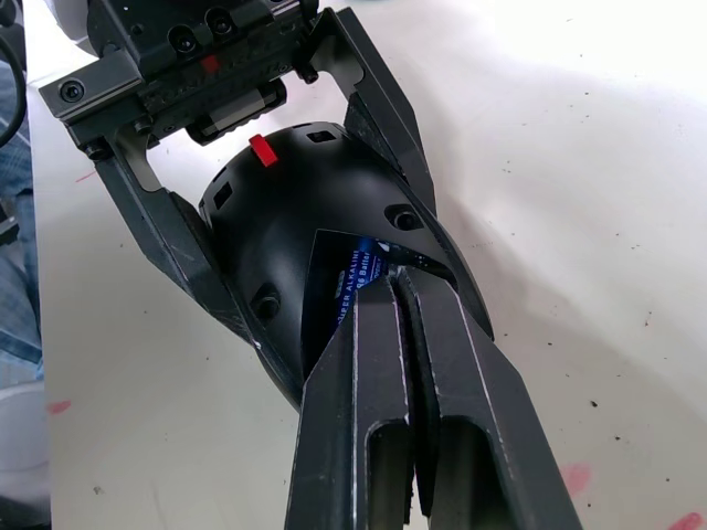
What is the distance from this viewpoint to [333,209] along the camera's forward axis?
113mm

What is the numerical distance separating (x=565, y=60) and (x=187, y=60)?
128 millimetres

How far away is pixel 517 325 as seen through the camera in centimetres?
11.3

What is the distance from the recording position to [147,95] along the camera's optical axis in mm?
118

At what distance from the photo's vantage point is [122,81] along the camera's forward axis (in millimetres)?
113

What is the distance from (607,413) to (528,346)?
22mm

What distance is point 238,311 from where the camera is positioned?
11.6 cm

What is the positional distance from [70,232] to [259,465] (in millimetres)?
141

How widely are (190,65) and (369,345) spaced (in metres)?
0.092

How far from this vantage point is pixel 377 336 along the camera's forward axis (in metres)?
0.069

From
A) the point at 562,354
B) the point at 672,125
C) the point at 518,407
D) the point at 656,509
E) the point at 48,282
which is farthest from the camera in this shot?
the point at 48,282

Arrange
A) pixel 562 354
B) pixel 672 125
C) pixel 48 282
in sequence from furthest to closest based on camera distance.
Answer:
1. pixel 48 282
2. pixel 672 125
3. pixel 562 354

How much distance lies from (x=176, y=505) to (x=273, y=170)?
0.095 m

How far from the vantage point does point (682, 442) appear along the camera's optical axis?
91 mm

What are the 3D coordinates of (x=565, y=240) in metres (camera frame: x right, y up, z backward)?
(0.058, 0.004, -0.122)

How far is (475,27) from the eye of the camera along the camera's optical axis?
0.180 meters

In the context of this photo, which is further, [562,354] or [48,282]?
[48,282]

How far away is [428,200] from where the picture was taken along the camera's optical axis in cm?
12.1

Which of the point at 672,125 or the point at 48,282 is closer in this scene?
the point at 672,125

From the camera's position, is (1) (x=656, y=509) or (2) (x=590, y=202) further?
(2) (x=590, y=202)

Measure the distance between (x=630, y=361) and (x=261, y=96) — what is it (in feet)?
0.435

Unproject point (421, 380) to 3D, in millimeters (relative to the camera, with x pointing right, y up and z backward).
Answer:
(10, -19, -65)

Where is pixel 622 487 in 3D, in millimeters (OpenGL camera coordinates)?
(55, -48, -90)
